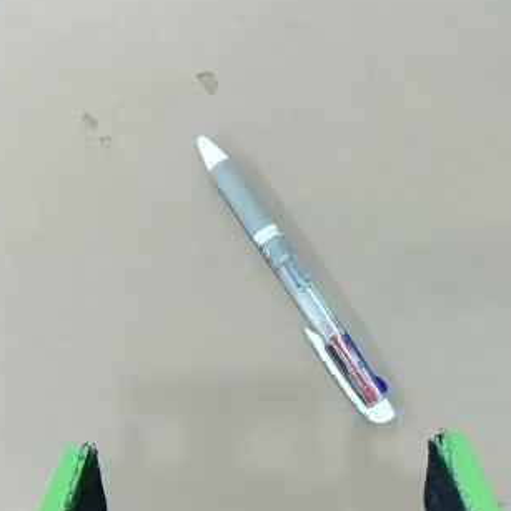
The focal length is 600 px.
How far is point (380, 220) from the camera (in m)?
0.244
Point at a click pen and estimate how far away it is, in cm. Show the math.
Position in the image: (293, 278)
Endpoints: (196, 142), (387, 421)
Size in pixels = sqrt((387 - 196)^2 + (421 - 142)^2) = 338 px
Physical size ≈ 14.0 cm
Distance from the camera = focal length * physical size / size in pixels = 600 * 14.0 / 338 = 24.9 cm
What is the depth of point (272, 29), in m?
0.261
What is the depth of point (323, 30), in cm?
25.7
